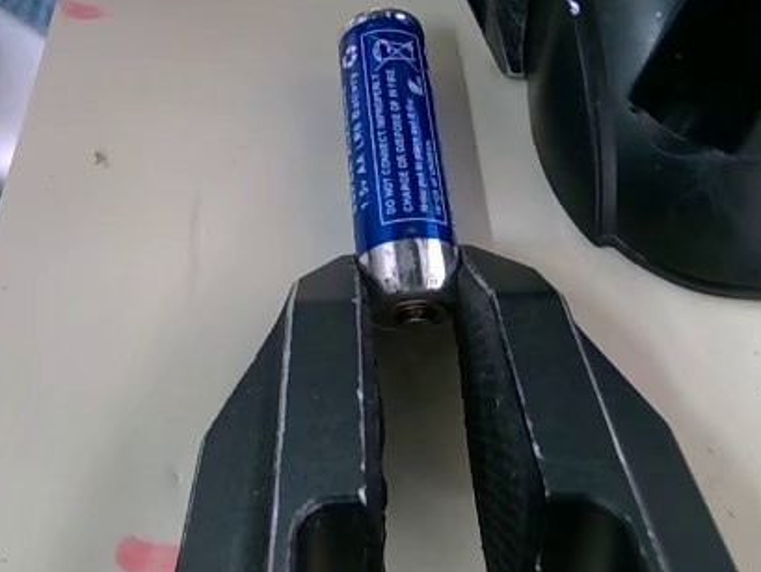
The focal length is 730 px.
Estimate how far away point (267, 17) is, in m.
0.126
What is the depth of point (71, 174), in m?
0.109
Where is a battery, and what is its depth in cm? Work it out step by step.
Location: (404, 239)
Endpoints: (350, 174), (442, 159)
Apparent size = √((442 - 350)² + (174 - 159)²) = 93 px
Actual size ≈ 1.3 cm
Depth = focal length × actual size / apparent size = 730 × 1.3 / 93 = 10.2 cm
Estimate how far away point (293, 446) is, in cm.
6.4
